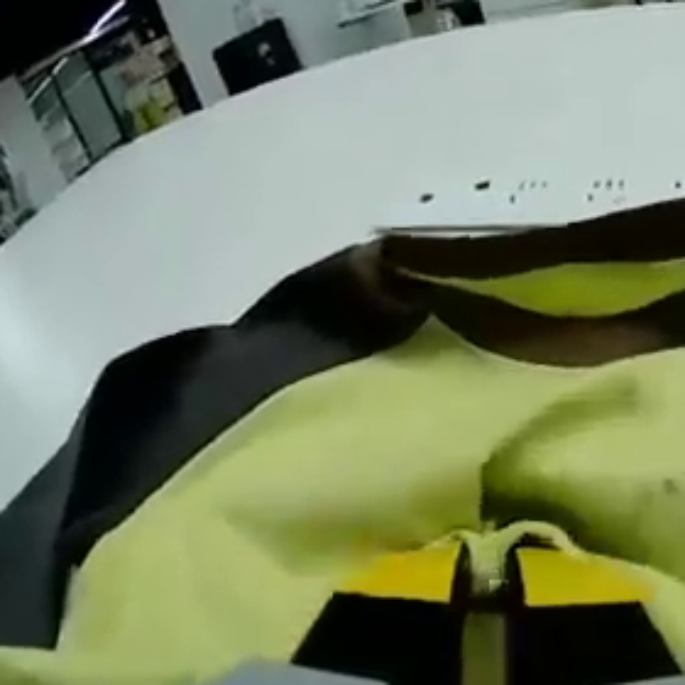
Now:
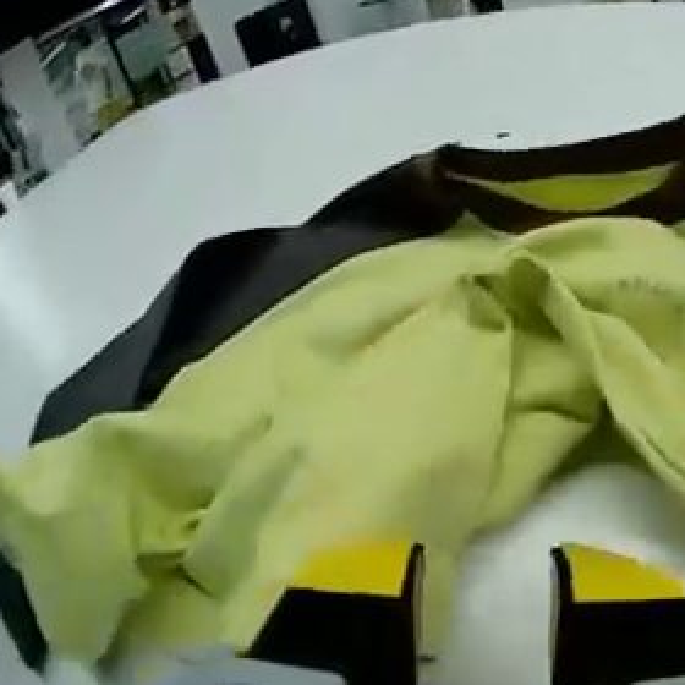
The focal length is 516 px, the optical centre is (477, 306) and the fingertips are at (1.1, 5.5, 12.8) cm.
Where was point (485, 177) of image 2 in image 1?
[455, 273]
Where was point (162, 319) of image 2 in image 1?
[75, 460]
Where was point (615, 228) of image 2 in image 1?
[656, 375]
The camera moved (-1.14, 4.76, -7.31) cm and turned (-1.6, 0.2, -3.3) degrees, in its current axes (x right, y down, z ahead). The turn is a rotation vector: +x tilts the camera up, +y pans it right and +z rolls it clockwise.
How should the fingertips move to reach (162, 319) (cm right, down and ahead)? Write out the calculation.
Match in image 1: (75, 460)
Lens distortion: too large to triangulate
Depth by eye ~ 25.0 cm
Right of the camera ~ -17.6 cm
Down from the camera ~ 0.7 cm
From the fingertips = (right, down, depth) - fingertips = (-17.6, 0.7, 25.0) - (1.1, 5.5, 12.8) = (-18.7, -4.8, 12.2) cm
Would the fingertips close on that exact spot? no
